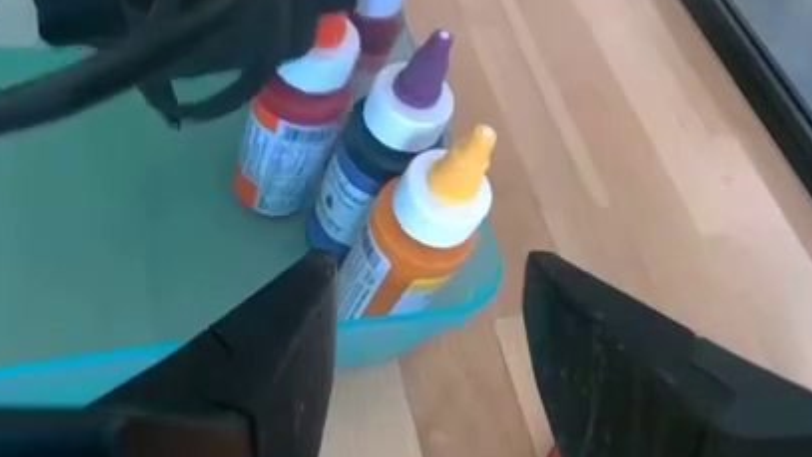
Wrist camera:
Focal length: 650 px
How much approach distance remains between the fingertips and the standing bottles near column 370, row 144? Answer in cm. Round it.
11 centimeters.
